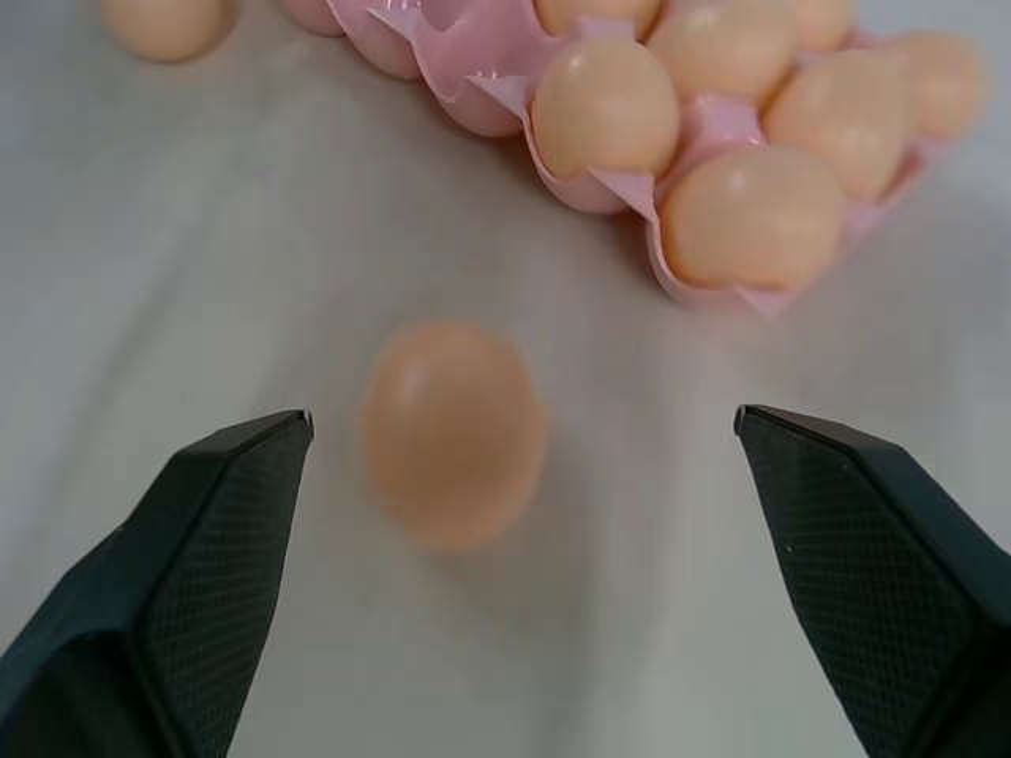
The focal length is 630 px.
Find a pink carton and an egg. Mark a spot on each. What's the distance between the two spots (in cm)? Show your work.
Pink carton: at (482, 54), depth ≈ 18.2 cm
Egg: at (605, 111), depth ≈ 15.5 cm
Gap across the image ≈ 4.3 cm
Depth gap = 18.2 - 15.5 = 2.7 cm
Total distance = sqrt(gap across the image^2 + depth gap^2) = sqrt(4.3^2 + 2.7^2) = 5.1 cm
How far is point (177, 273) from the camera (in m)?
0.177
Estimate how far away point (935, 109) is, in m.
0.189
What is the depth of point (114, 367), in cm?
16.4
